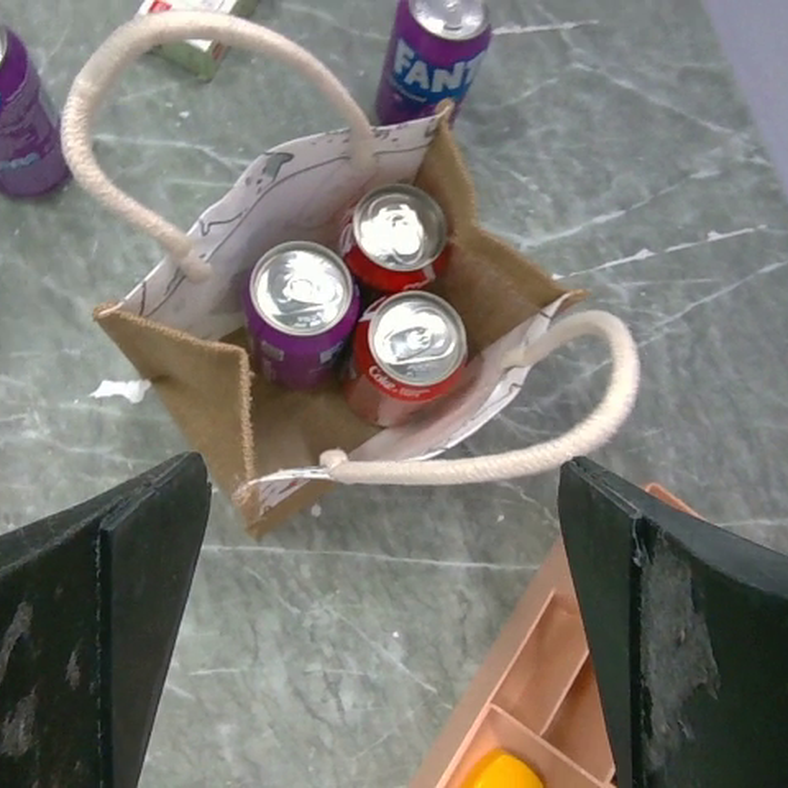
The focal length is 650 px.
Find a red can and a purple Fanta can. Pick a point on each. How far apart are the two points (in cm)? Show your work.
Red can: at (407, 360), depth: about 35.2 cm
Purple Fanta can: at (440, 36), depth: about 40.3 cm
Difference in the image plane: about 20.7 cm
Depth difference = 40.3 - 35.2 = 5.1 cm
Straight-line distance = sqrt(difference in the image plane^2 + depth difference^2) = sqrt(20.7^2 + 5.1^2) = 21.3 cm
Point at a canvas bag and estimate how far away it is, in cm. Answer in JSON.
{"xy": [273, 444], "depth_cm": 43.8}
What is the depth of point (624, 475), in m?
0.489
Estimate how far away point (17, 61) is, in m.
0.354
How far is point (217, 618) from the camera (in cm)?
41.1
